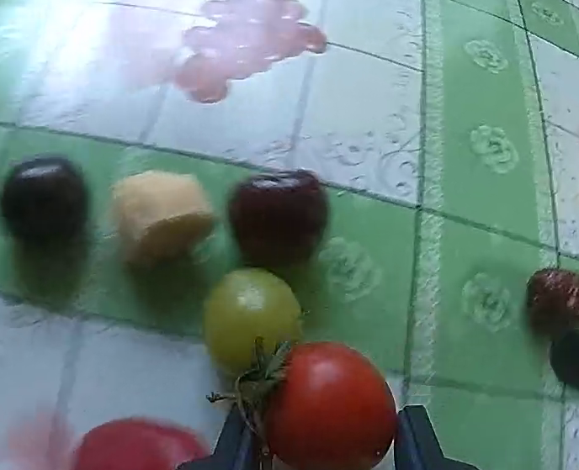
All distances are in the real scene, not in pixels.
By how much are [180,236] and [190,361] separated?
34mm

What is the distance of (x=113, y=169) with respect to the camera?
0.16m

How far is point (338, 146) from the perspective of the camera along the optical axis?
18.0 centimetres

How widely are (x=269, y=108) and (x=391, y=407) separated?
0.11m

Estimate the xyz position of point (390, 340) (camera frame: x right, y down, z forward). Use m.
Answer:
(0.030, 0.032, 0.153)

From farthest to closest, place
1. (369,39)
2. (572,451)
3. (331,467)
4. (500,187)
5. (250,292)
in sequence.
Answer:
(369,39) > (500,187) > (572,451) > (250,292) > (331,467)

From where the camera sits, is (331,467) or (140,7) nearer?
(331,467)

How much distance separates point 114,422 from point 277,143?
0.339 feet

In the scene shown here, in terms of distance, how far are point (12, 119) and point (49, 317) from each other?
0.07 m

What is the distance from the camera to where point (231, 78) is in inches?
7.28

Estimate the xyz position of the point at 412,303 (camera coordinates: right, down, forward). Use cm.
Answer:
(3.9, 2.1, 16.0)

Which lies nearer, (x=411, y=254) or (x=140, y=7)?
(x=411, y=254)

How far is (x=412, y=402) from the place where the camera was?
5.74 inches

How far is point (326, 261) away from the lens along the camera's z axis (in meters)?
0.16

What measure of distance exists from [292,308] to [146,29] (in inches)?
5.14

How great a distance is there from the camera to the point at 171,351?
0.14 metres

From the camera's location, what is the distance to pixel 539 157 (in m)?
0.20

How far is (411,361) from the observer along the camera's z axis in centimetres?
15.2

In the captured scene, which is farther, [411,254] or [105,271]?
[411,254]

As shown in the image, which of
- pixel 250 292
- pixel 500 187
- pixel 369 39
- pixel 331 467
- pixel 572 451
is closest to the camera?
pixel 331 467

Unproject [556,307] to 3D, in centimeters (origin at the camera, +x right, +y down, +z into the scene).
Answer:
(9.0, 2.3, 15.8)

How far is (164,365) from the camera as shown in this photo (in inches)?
5.39

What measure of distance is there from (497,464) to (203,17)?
198mm
